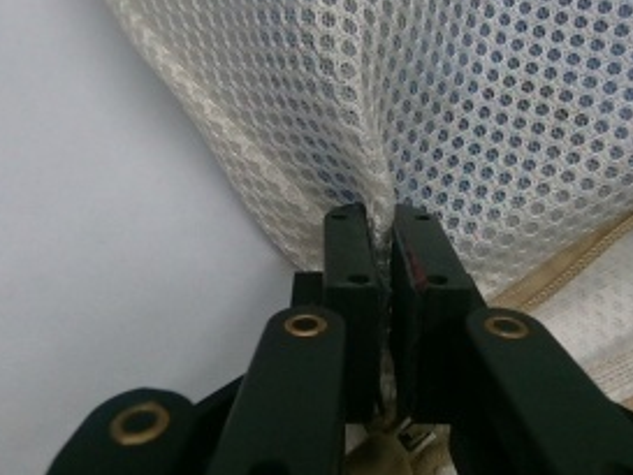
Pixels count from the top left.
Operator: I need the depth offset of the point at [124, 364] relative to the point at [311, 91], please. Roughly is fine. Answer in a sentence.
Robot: The depth of the point at [124, 364] exceeds that of the point at [311, 91] by 3 centimeters.
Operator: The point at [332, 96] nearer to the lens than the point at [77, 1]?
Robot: yes
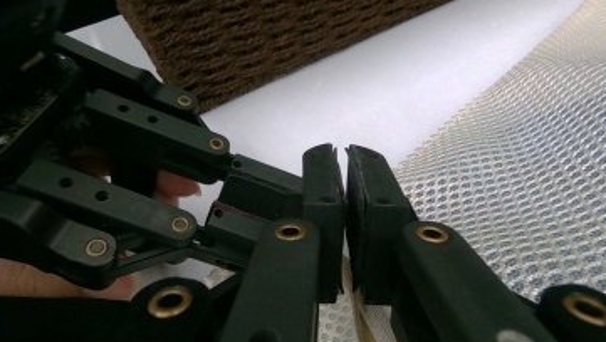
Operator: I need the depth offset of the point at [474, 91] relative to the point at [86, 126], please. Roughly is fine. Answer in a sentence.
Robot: The depth of the point at [474, 91] exceeds that of the point at [86, 126] by 12 centimeters.
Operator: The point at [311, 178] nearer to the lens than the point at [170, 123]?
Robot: yes
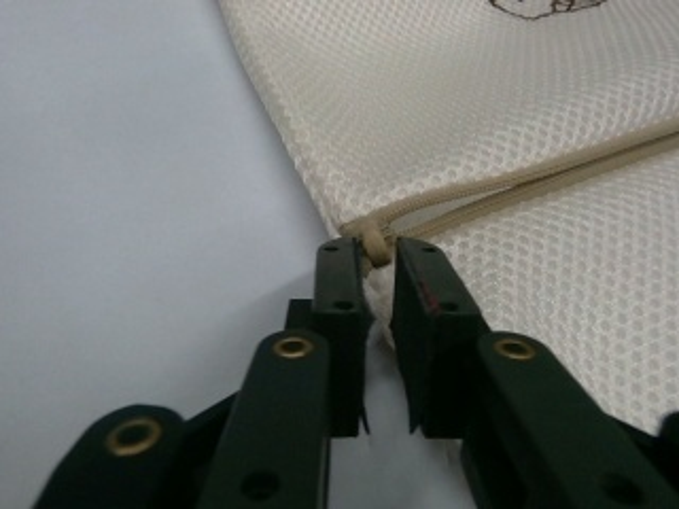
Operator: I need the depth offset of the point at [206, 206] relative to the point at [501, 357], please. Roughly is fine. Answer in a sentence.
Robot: The depth of the point at [206, 206] exceeds that of the point at [501, 357] by 7 centimeters.
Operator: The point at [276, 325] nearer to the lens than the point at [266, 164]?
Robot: yes
